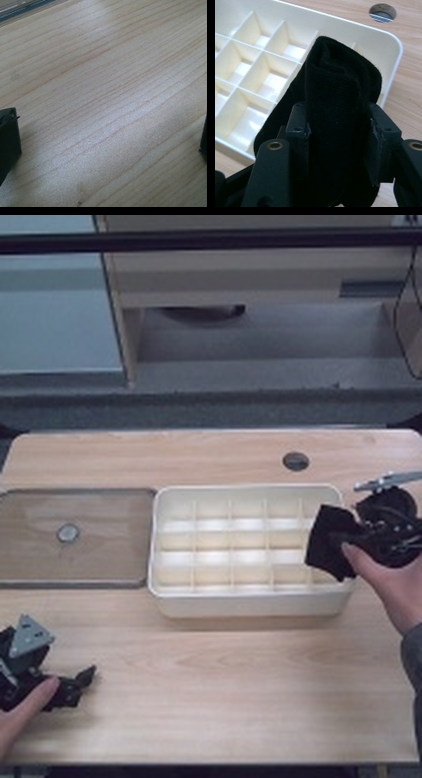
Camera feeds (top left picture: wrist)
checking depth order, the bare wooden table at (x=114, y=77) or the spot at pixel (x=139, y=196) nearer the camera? spot at pixel (x=139, y=196)
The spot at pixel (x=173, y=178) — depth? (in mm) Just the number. 92
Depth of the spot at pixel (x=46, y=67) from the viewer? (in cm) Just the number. 11.7
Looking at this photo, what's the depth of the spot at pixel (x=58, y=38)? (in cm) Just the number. 12.8
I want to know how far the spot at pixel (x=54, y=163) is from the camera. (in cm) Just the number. 9.1
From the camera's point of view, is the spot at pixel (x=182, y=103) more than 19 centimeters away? No.
